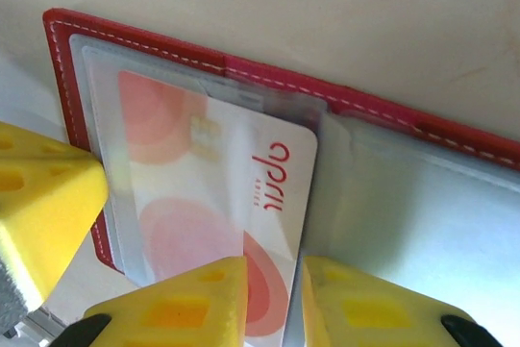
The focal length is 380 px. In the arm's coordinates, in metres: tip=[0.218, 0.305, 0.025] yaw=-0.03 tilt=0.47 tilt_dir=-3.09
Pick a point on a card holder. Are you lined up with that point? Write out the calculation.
Card holder: at (254, 78)
Where the gripper would land: (286, 258)
Gap right in the picture: about -0.011 m
Gap up in the picture: about 0.047 m
Picture right, in the arm's axes = (cos(yaw), sin(yaw)) = (cos(-0.03), sin(-0.03)) = (1.000, -0.030)
Picture up, in the arm's axes = (-sin(yaw), cos(yaw)) = (0.030, 1.000)
Move = gap right * picture right + gap up * picture up = -0.011 * (1.000, -0.030) + 0.047 * (0.030, 1.000) = (-0.010, 0.047) m
Goal = tip + move = (0.218, 0.305) + (-0.010, 0.047) = (0.208, 0.352) m
Length of the move = sqrt((-0.010)^2 + 0.047^2) = 0.048 m
Lined up (within 0.02 m)? 0.048 >= 0.02, so no
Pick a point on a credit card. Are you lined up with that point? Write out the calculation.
Credit card: at (225, 188)
Where the gripper would land: (286, 258)
Gap right in the picture: about -0.018 m
Gap up in the picture: about 0.015 m
Picture right, in the arm's axes = (cos(yaw), sin(yaw)) = (cos(-0.03), sin(-0.03)) = (1.000, -0.030)
Picture up, in the arm's axes = (-sin(yaw), cos(yaw)) = (0.030, 1.000)
Move = gap right * picture right + gap up * picture up = -0.018 * (1.000, -0.030) + 0.015 * (0.030, 1.000) = (-0.018, 0.016) m
Goal = tip + move = (0.218, 0.305) + (-0.018, 0.016) = (0.200, 0.321) m
Length of the move = sqrt((-0.018)^2 + 0.016^2) = 0.024 m
Lined up (within 0.02 m)? 0.024 >= 0.02, so no
